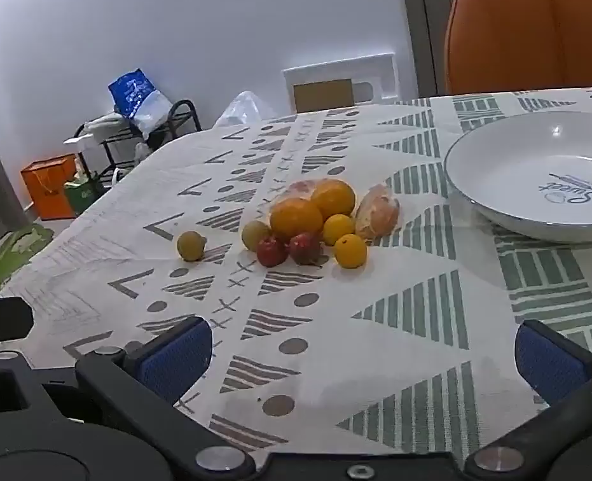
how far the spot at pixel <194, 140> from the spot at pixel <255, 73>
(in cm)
131.4 cm
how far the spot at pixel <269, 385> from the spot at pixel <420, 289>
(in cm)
12.0 cm
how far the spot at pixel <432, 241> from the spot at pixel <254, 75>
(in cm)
175.2 cm
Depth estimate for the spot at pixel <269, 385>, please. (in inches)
10.9 in
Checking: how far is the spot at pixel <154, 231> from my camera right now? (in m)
0.476 m
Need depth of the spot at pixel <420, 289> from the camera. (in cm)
31.2 cm
